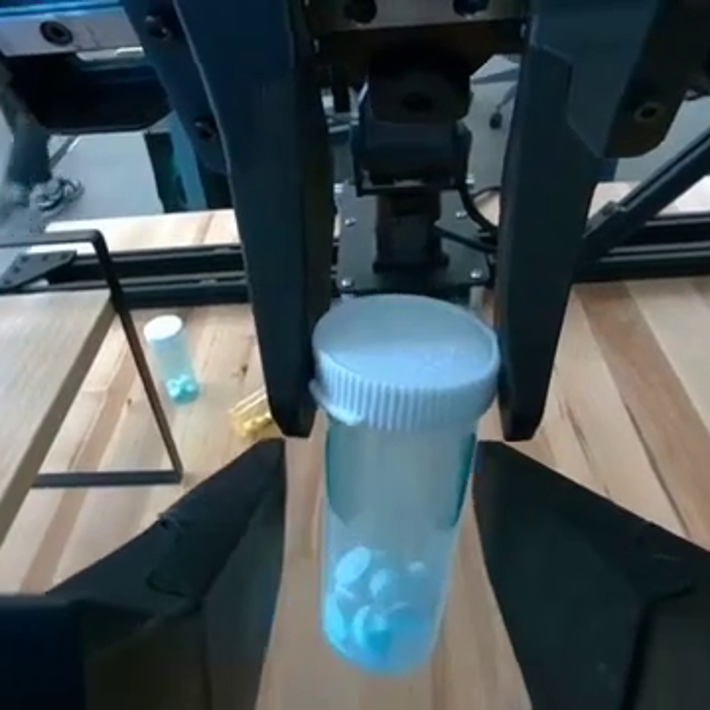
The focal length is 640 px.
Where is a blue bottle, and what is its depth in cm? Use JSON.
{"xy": [387, 515], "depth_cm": 10.8}
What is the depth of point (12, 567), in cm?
37.3
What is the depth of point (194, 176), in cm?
161.3
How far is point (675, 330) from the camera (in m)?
0.479
